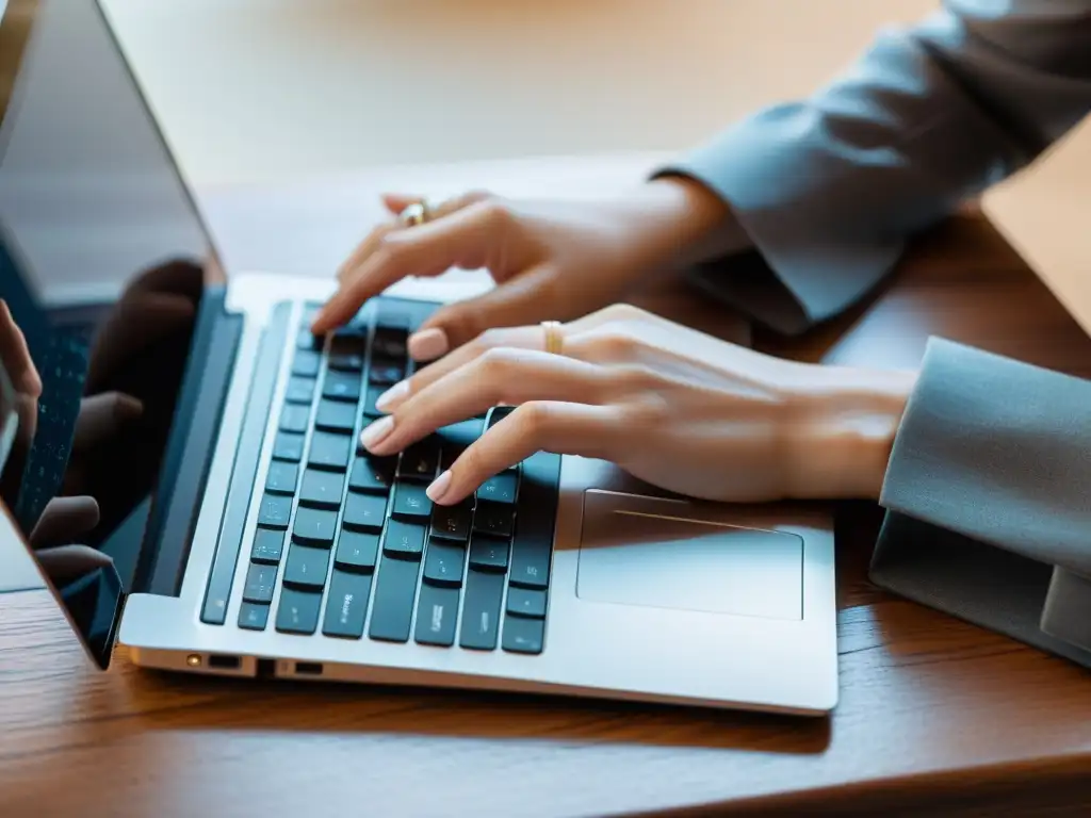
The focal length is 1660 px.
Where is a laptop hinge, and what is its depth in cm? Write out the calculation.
Position in the image: (189, 447)
Edge pixels: (153, 593), (226, 290)
Span in the image = √((226 − 153)² + (593 − 290)²) = 312 px
Actual span ≈ 17.2 cm
Distance = focal length × actual span ÷ span in the image = 1660 × 17.2 ÷ 312 = 91.5 cm
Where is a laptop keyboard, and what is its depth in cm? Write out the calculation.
Position in the image: (385, 513)
Edge pixels: (264, 354), (516, 651)
Span in the image = √((516 − 264)² + (651 − 354)²) = 390 px
Actual span ≈ 20.2 cm
Distance = focal length × actual span ÷ span in the image = 1660 × 20.2 ÷ 390 = 86.0 cm
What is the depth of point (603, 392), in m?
0.90
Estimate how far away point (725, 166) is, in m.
1.04
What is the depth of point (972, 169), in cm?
107.1
